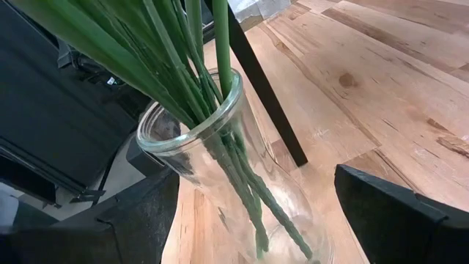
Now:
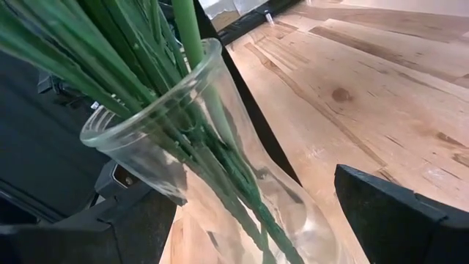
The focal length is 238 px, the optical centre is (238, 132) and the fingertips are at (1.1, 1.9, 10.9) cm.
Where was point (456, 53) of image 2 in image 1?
[458, 44]
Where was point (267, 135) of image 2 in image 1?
[280, 117]
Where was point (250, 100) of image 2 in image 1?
[264, 80]
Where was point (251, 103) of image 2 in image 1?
[265, 83]
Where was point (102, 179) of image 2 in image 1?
[132, 150]
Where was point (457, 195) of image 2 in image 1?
[434, 171]
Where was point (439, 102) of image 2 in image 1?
[434, 91]
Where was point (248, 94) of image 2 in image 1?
[261, 75]
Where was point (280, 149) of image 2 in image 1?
[291, 130]
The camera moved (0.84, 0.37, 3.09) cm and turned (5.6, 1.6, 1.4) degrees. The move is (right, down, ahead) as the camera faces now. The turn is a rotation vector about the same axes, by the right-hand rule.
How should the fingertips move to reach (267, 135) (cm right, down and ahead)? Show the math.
In image 1: (280, 117)
Lens distortion: small
Corrected for the turn = (280, 117) rotated by (-5.6, -1.6, -1.4) degrees = (273, 139)
Parallax in x = 273 - 267 = 6 px, too small to triangulate
Depth by eye ≈ 15.9 cm
Right of the camera = (x - centre x) × depth / focal length = (267 - 238) × 15.9 / 238 = 1.9 cm
Down from the camera = (y - centre y) × depth / focal length = (135 - 132) × 15.9 / 238 = 0.2 cm
From the fingertips = (right, down, depth) - fingertips = (1.9, 0.2, 15.9) - (1.1, 1.9, 10.9) = (0.8, -1.7, 5.0) cm
Is that point where the fingertips would close? no
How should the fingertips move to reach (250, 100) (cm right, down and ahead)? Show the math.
In image 1: (264, 80)
Lens distortion: small
Corrected for the turn = (264, 80) rotated by (-5.6, -1.6, -1.4) degrees = (256, 104)
Parallax in x = 256 - 250 = 6 px, too small to triangulate
Depth by eye ≈ 14.5 cm
Right of the camera = (x - centre x) × depth / focal length = (250 - 238) × 14.5 / 238 = 0.7 cm
Down from the camera = (y - centre y) × depth / focal length = (100 - 132) × 14.5 / 238 = -1.9 cm
From the fingertips = (right, down, depth) - fingertips = (0.7, -1.9, 14.5) - (1.1, 1.9, 10.9) = (-0.4, -3.8, 3.6) cm
Is that point where the fingertips would close? no
